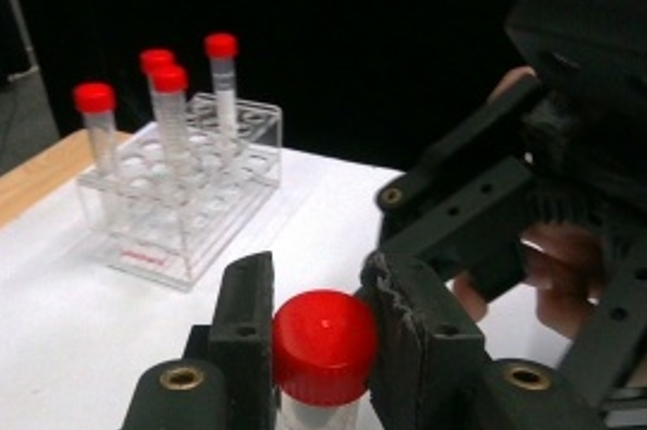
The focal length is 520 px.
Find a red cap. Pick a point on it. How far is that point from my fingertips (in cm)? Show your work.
Where the fingertips would meet: pixel (319, 315), depth ~ 11.4 cm
Red cap: pixel (325, 326), depth ~ 8.6 cm
Ahead = object depth - fingertip depth = 8.6 - 11.4 = -2.8 cm
Right of the fingertips ~ -0.1 cm
Down from the fingertips ~ 0.0 cm
Straight-line distance = sqrt(ahead**2 + right**2 + down**2) = sqrt((-2.8)**2 + (-0.1)**2 + 0.0**2) = 2.8 cm
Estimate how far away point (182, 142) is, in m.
0.367
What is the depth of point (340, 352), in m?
0.083
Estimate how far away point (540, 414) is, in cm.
6.2
